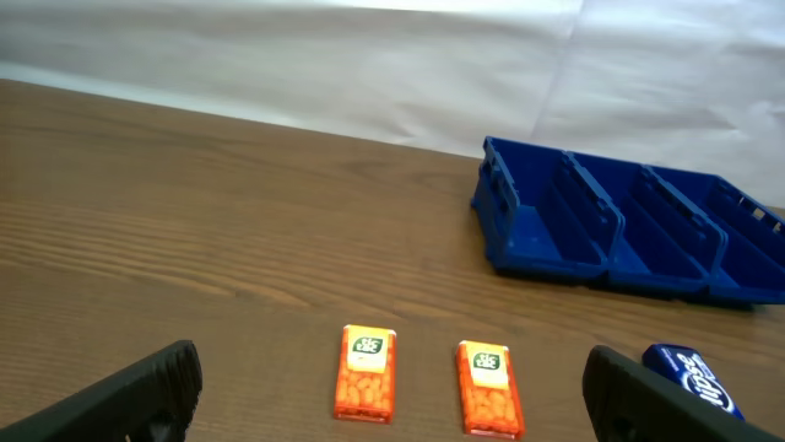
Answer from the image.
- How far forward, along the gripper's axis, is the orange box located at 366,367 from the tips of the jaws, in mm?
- 119 millimetres
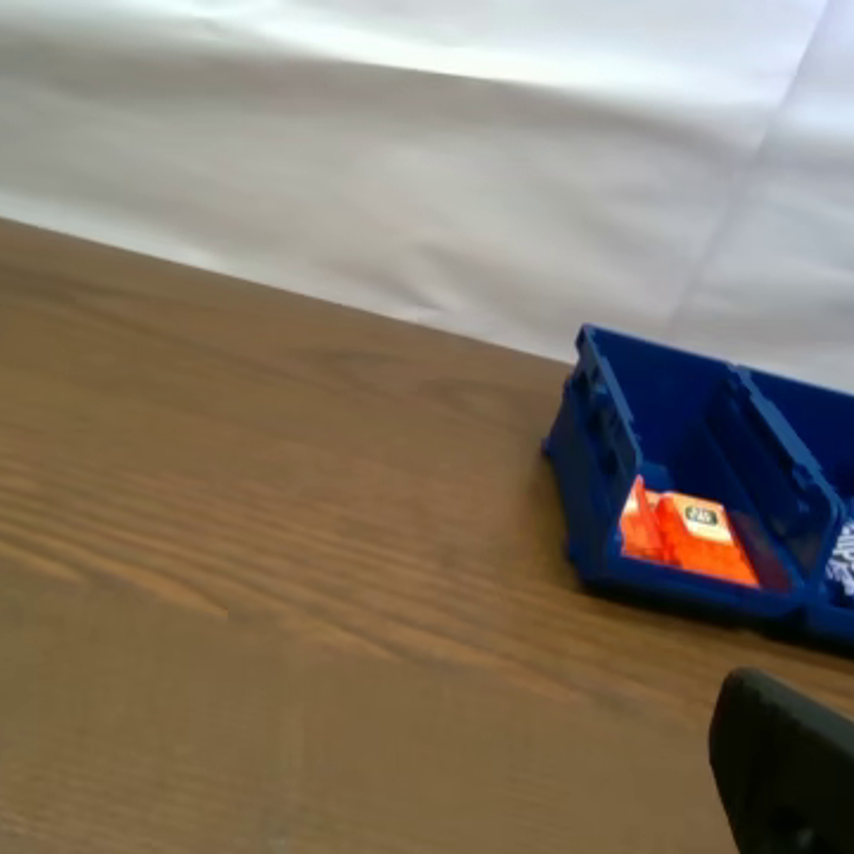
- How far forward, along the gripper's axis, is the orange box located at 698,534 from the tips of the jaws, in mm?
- 262 millimetres
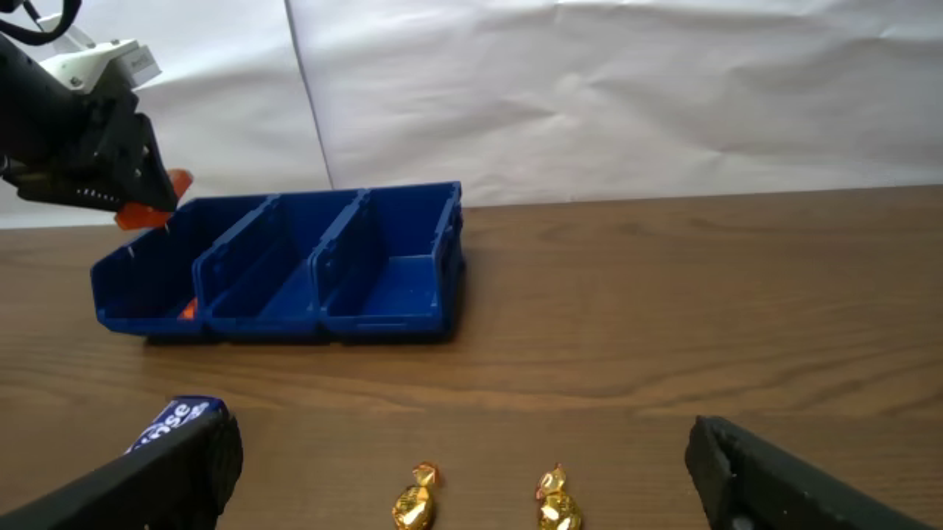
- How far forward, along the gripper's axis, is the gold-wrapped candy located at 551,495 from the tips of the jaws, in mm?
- 97 millimetres
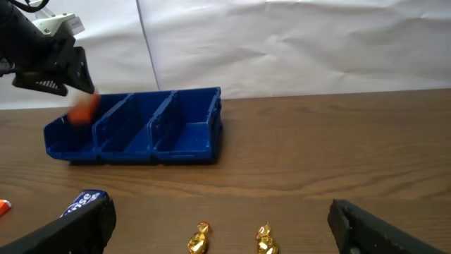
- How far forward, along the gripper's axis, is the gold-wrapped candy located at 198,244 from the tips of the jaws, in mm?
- 90 millimetres
